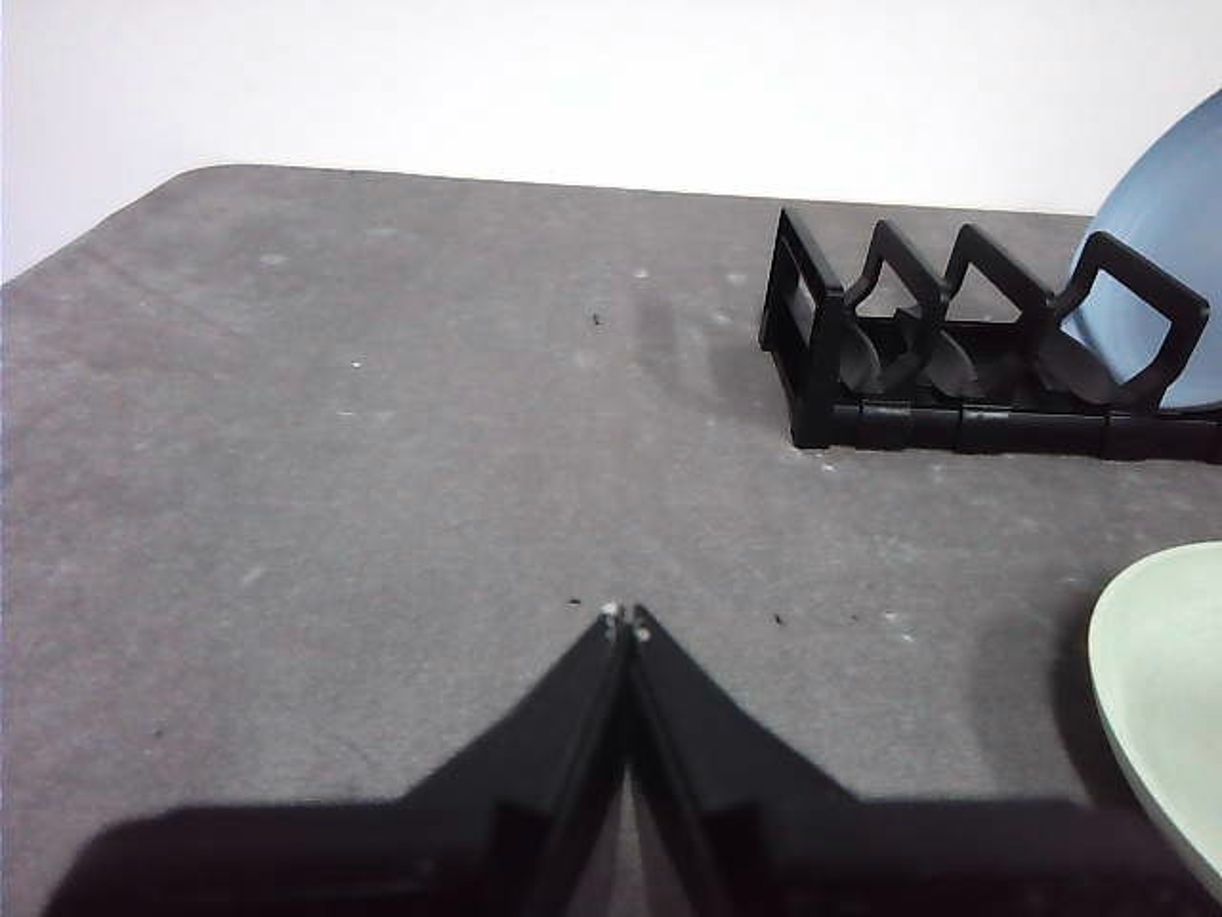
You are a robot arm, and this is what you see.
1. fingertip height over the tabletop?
The drop is 4.7 in.
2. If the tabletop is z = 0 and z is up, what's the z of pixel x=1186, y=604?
It's 0.6 in up.
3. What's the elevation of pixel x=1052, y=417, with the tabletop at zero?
It's 0.7 in up.
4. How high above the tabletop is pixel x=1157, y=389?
It's 1.4 in up.
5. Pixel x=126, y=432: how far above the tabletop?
It's 0.0 in up.
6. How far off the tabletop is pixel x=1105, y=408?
It's 0.8 in up.
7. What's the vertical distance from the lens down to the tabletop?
It's 8.4 in up.
